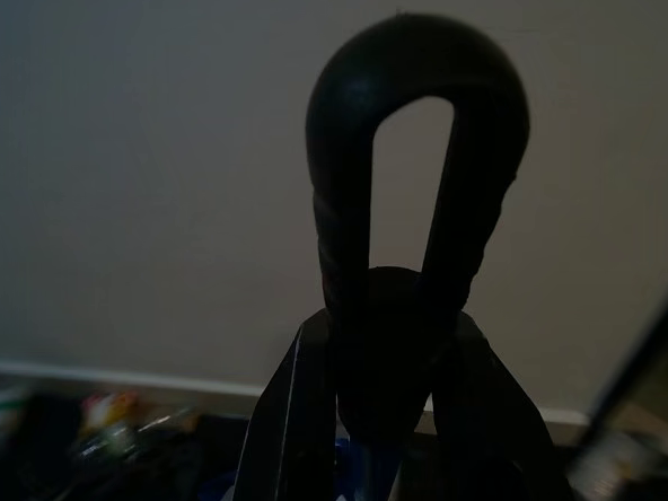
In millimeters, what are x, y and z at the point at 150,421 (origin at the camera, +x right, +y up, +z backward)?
(-356, -330, -895)

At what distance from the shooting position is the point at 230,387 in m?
0.852

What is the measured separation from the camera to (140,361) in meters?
0.840

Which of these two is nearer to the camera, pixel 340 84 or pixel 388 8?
pixel 340 84

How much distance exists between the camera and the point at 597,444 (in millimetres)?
786

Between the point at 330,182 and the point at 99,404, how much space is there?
990 millimetres

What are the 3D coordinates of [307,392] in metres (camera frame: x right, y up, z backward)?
(-0.004, -0.023, -0.075)

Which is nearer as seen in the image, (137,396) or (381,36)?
(381,36)

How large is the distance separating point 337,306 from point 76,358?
943 mm

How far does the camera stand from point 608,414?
0.742 metres

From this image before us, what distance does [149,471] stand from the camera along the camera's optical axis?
834 mm

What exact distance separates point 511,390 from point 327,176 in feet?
0.153

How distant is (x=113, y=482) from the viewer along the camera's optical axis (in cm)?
81.7

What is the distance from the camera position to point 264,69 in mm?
399

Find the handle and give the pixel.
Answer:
(414, 186)

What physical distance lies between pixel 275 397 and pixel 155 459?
0.902 meters

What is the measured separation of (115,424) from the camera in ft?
2.835

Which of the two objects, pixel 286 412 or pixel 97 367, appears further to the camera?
pixel 97 367
